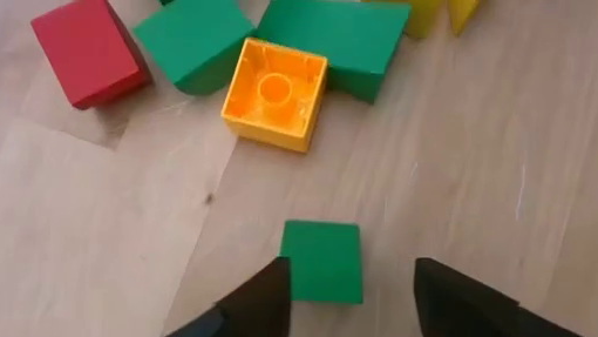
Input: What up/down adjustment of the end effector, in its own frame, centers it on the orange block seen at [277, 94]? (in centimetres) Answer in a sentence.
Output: For the arm to point straight at the orange block seen at [277, 94], its up/down shift in the tool frame is 4.9 cm up.
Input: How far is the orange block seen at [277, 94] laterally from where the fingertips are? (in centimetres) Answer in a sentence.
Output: Measured left/right from the fingertips, the orange block seen at [277, 94] sits 2.6 cm to the left.
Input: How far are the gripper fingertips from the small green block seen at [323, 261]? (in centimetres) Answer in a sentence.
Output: Measured from the fingertips, the small green block seen at [323, 261] is 2.5 cm away.
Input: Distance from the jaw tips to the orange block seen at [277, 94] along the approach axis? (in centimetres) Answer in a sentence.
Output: The orange block seen at [277, 94] lies ahead of the gripper tips, along the gripper axis, by 5.6 cm.
